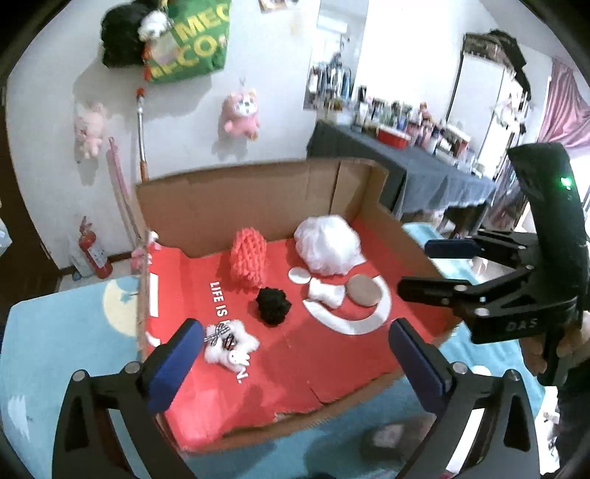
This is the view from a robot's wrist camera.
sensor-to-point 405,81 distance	1030 mm
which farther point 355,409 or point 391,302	Point 391,302
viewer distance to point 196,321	102 mm
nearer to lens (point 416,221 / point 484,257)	Point 484,257
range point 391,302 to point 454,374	265 mm
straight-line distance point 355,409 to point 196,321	202 mm
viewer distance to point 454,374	59 mm
